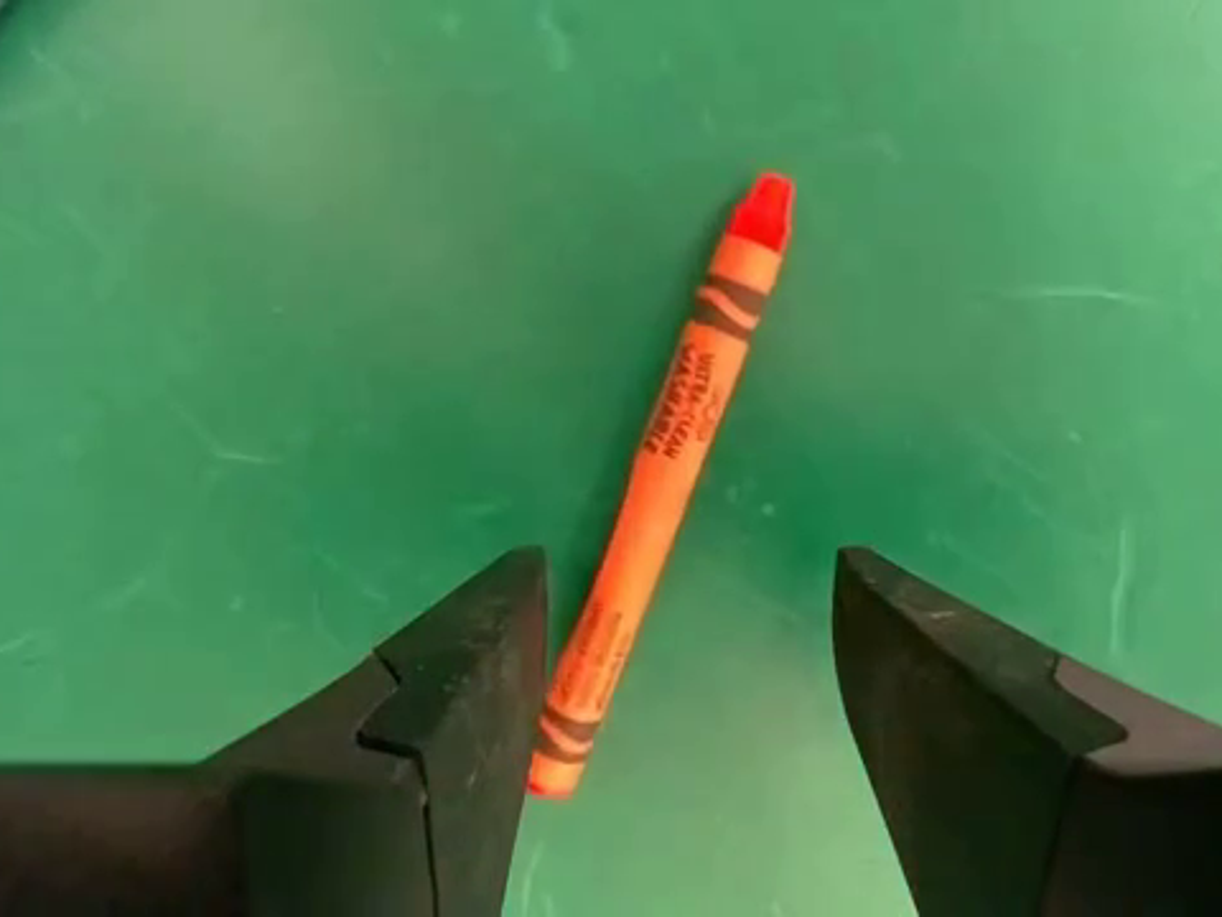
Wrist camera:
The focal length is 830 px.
Query: Tell me how far into the scene the orange crayon sits, measured from the camera. Measure in meters.
Result: It's about 0.107m away.
Query: What is the maximum extent of the orange crayon (meters)?
Result: I make the orange crayon about 0.088m.
